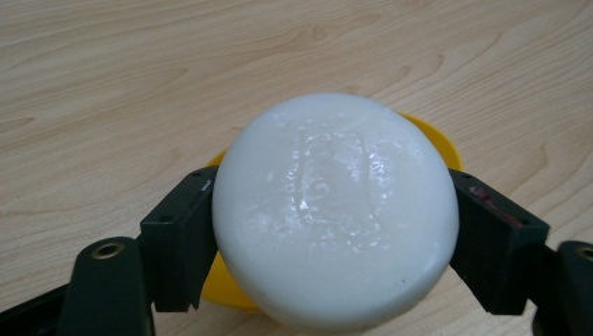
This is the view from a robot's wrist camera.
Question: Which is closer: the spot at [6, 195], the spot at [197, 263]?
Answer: spot at [197, 263]

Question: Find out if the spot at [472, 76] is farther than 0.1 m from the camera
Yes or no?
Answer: yes

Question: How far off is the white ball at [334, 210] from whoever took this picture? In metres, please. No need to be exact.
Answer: 0.07

